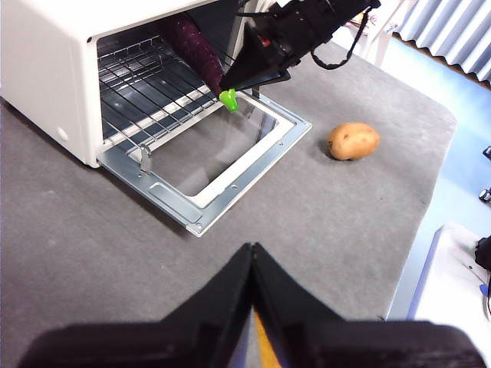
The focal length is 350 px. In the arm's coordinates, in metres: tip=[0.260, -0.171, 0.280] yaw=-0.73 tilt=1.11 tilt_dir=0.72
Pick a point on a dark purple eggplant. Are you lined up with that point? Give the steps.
Dark purple eggplant: at (178, 30)
Spot straight below the gripper: below the picture
Error right in the picture ≈ -0.075 m
Error up in the picture ≈ 0.424 m
Picture right, in the arm's axes = (cos(yaw), sin(yaw)) = (cos(-0.73), sin(-0.73)) = (0.745, -0.667)
Picture up, in the arm's axes = (-sin(yaw), cos(yaw)) = (0.667, 0.745)
Move = error right · picture right + error up · picture up = -0.075 · (0.745, -0.667) + 0.424 · (0.667, 0.745) = (0.227, 0.366) m
Goal = tip + move = (0.260, -0.171) + (0.227, 0.366) = (0.487, 0.195) m
Length of the move = √(0.227² + 0.366²) = 0.431 m
Lined up (within 0.02 m)? 0.431 ≥ 0.02, so no
